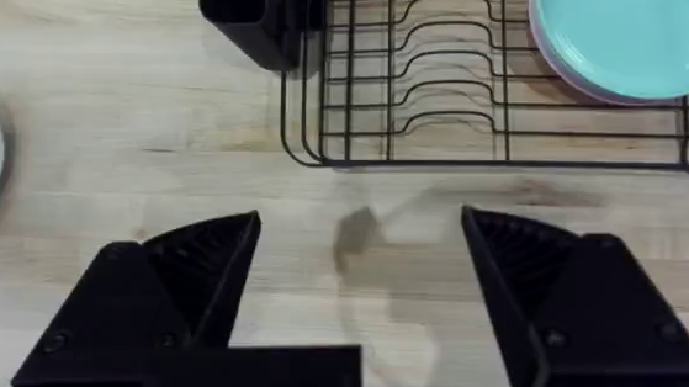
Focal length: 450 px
Estimate the distance between the camera and the surface at (629, 35).
(A) 17 centimeters (B) 38 centimeters
Answer: B
depth of the surface at (499, 95)
(A) 75 centimeters (B) 132 centimeters (C) 43 centimeters
Answer: C
In this picture, how far from the camera is the surface at (588, 114)?
(A) 42 centimeters (B) 65 centimeters (C) 100 centimeters
Answer: A
How far back from the lens is the surface at (5, 378)?
(A) 70 centimeters (B) 45 centimeters (C) 19 centimeters (D) 29 centimeters
Answer: B
If I drew a straight line from the surface at (629, 35) to the surface at (631, 24), how long would it be? Give it in centimetres. A rough figure will do.
Answer: 1 centimeter
